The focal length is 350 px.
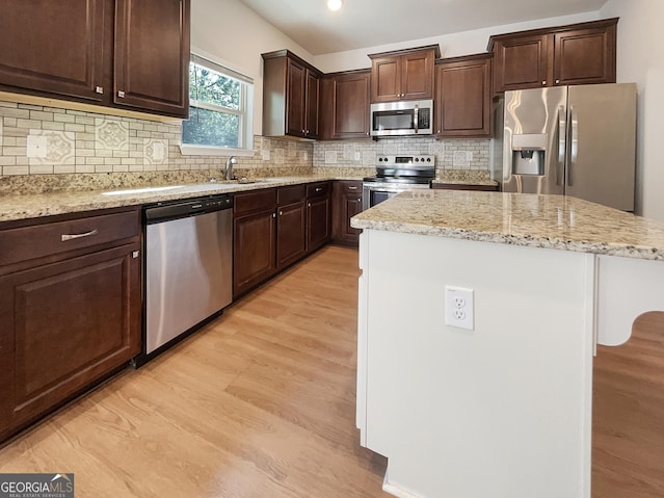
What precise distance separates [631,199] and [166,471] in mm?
3816

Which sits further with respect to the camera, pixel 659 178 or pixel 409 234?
pixel 659 178

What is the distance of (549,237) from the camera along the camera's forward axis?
32.8 inches

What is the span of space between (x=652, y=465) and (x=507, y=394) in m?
0.84

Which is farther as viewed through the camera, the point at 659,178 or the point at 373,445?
the point at 659,178

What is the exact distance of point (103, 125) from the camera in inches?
88.4

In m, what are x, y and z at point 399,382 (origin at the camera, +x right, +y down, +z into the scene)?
(0.22, 0.43, 1.13)

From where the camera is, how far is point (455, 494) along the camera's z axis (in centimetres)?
108

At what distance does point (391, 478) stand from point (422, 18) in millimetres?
4353

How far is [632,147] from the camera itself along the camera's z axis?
117 inches

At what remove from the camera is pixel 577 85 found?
3.29 metres

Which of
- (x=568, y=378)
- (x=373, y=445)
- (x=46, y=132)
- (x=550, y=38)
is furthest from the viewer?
(x=550, y=38)

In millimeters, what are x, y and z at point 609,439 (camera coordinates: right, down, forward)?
(1110, 761, 1407)

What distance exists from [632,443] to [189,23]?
328 cm

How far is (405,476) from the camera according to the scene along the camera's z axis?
1.16m

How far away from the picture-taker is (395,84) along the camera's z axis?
4343 mm

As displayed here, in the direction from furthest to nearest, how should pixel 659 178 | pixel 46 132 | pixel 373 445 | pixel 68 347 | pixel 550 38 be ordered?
pixel 550 38 > pixel 659 178 > pixel 46 132 > pixel 68 347 > pixel 373 445

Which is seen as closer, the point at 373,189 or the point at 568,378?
the point at 568,378

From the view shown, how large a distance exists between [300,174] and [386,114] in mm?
1405

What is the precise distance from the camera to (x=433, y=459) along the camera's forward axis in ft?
3.61

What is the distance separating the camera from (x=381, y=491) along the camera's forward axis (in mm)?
1183

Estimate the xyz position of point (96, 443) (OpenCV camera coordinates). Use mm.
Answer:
(-917, 756, 1370)

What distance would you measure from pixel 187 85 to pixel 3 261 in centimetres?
166
